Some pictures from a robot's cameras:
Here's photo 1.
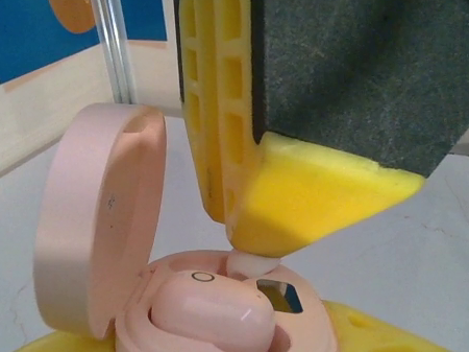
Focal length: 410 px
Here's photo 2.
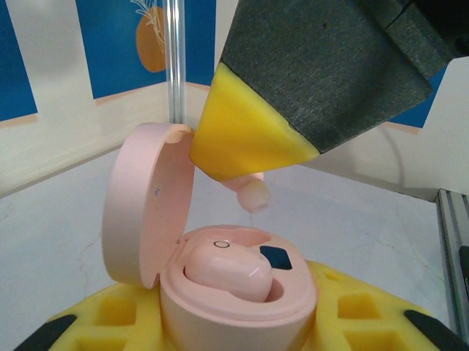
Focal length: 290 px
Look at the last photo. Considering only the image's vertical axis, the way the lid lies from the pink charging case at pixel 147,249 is up.
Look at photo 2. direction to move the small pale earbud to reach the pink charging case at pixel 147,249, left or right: left
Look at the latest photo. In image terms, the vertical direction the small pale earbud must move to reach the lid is up.
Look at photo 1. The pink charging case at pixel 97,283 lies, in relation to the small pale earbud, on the left side of it in the image.
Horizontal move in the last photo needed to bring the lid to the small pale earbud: right.
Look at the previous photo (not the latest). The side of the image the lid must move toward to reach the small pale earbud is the right.
